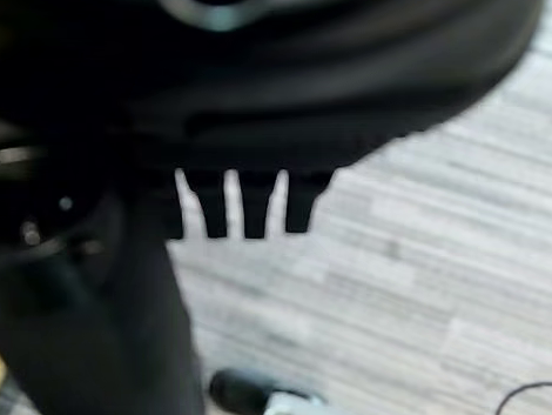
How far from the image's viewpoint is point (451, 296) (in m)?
0.547

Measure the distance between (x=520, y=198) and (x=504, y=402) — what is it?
32.2cm

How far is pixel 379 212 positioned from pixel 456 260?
138mm

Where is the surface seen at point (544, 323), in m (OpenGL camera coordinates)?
(0.400, -0.175, -0.534)

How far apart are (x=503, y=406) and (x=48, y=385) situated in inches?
24.36

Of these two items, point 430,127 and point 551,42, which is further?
point 551,42

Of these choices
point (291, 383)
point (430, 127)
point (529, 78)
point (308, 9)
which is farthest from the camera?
point (529, 78)

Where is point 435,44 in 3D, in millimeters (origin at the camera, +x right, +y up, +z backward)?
(22, 22, -53)

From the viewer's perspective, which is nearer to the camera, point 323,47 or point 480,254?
point 323,47

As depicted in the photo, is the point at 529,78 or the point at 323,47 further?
the point at 529,78

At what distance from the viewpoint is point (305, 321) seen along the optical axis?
0.529 meters

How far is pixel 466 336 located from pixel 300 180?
1.785 feet

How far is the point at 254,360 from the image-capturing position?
1.667ft

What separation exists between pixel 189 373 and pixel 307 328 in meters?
0.470

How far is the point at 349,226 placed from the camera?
1.934 ft

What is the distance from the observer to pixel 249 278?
556 millimetres

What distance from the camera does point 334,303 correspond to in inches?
21.25

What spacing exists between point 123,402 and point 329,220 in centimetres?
54.0

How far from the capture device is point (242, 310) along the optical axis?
536mm

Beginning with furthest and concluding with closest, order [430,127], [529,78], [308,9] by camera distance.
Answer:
[529,78], [430,127], [308,9]

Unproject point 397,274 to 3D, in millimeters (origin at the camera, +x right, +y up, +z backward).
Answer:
(191, -106, -559)

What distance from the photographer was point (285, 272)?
22.02 inches

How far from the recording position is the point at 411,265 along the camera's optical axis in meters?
0.565
